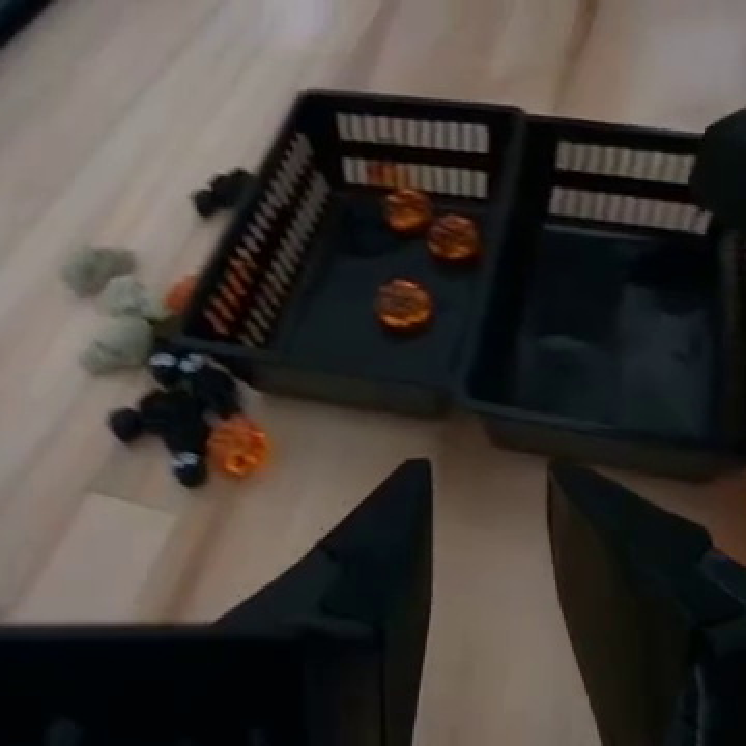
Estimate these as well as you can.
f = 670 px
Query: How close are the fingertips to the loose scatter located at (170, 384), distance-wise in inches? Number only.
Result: 9.0
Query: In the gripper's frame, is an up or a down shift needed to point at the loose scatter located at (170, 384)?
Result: down
